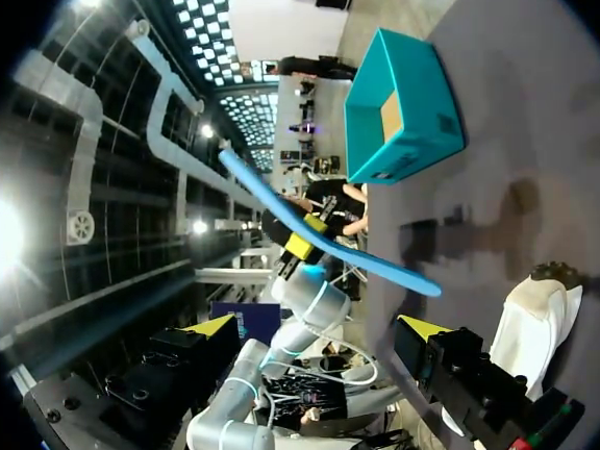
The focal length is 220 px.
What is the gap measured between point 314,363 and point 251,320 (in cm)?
210.7

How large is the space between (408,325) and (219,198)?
7760 mm

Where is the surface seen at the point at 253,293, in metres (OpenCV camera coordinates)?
(-1.480, 2.117, 6.560)

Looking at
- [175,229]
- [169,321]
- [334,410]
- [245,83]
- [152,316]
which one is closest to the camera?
[334,410]

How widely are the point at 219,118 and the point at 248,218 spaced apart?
3.868 metres

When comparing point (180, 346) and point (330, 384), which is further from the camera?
point (330, 384)

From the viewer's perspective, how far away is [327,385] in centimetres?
124.6

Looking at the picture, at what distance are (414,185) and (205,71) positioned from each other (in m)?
7.670

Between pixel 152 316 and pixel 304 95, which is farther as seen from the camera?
pixel 304 95

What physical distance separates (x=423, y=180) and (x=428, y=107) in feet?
0.679

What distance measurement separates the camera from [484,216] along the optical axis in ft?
0.880

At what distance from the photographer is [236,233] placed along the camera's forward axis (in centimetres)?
715.9

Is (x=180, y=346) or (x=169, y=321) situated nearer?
(x=180, y=346)

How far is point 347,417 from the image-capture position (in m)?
1.068

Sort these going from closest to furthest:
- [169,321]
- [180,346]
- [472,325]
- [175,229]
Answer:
[180,346] → [472,325] → [169,321] → [175,229]

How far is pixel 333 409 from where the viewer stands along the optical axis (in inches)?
43.27

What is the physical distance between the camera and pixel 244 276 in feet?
19.811

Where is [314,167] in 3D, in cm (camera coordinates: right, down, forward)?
(30.1, -129.3, 478.3)

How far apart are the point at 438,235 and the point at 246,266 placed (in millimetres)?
6876

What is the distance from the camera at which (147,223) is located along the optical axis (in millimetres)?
4624

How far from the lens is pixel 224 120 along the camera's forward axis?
699.9 centimetres

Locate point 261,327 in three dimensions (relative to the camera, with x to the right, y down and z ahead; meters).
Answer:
(-0.345, 0.886, 1.747)

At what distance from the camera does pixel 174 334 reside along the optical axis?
0.233ft
